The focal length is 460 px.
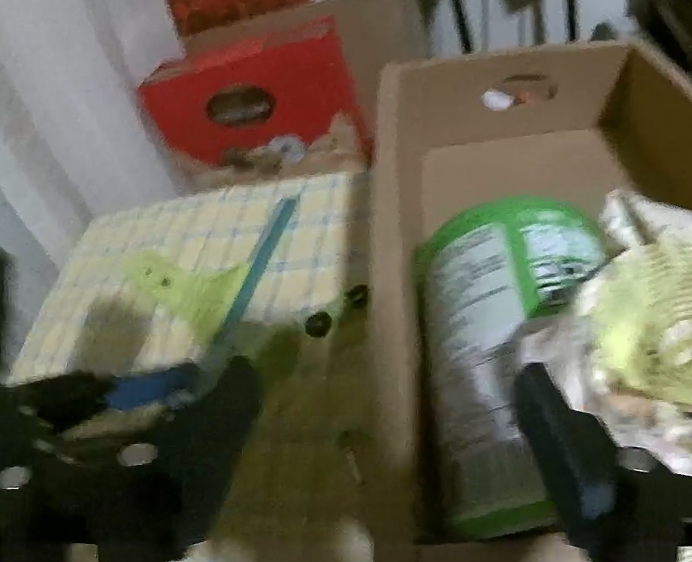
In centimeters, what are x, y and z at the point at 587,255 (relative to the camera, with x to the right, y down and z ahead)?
(10.6, -1.0, 18.3)

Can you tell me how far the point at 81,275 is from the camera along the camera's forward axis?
17.93 inches

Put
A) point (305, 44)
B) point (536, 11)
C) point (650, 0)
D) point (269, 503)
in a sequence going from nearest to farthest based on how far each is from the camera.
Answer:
point (269, 503) → point (305, 44) → point (650, 0) → point (536, 11)

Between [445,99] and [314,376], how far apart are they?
25.5 centimetres

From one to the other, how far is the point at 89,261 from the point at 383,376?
0.426 meters

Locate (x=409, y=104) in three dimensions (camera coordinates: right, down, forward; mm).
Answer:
(53, -149, 368)

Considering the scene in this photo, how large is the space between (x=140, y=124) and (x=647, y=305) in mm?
629

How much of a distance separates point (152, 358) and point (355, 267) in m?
0.179

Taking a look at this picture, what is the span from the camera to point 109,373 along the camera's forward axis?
1.138 ft

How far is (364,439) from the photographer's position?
258mm

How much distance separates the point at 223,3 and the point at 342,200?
1.530ft

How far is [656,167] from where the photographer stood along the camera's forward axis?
1.026ft

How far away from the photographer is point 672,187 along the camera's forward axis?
29.2 cm

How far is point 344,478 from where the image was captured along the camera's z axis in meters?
0.246

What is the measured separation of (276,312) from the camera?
34.2 cm

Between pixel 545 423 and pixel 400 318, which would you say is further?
pixel 400 318

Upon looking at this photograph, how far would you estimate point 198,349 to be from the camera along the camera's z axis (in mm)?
339

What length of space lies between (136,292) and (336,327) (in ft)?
0.687

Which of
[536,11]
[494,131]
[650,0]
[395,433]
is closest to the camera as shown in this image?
[395,433]

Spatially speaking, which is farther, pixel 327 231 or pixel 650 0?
pixel 650 0

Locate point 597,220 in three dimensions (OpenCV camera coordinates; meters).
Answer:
(0.187, -0.043, 0.307)

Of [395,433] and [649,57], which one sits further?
[649,57]

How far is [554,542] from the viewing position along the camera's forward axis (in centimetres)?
11.9
